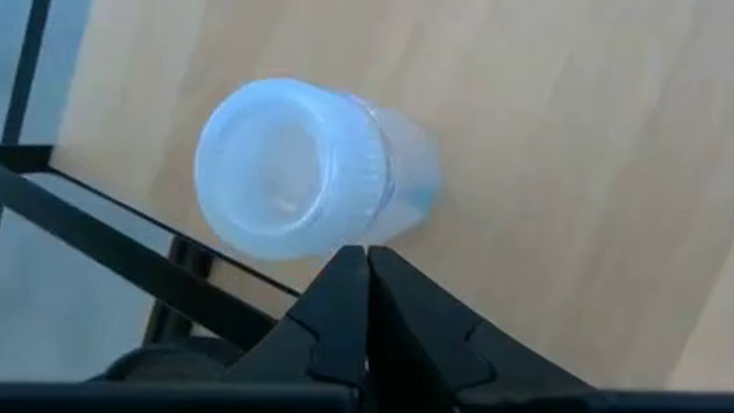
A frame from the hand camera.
What is the true 3D distance from the white-capped bottle at (293, 175) to the shelf at (556, 48)?
Looks like 0.073m.
What is the true 3D distance from the surface at (237, 142) to the surface at (210, 0)?
Looks like 0.083m.
What is the true 3D distance from the surface at (646, 210) to the surface at (433, 83)?
Looks like 0.057m.
What is the true 3D distance from the surface at (179, 170) to the surface at (22, 122)?
Looks like 1.697m.
Need depth of the white-capped bottle at (293, 175) from the camera.
About 0.106m from the camera.
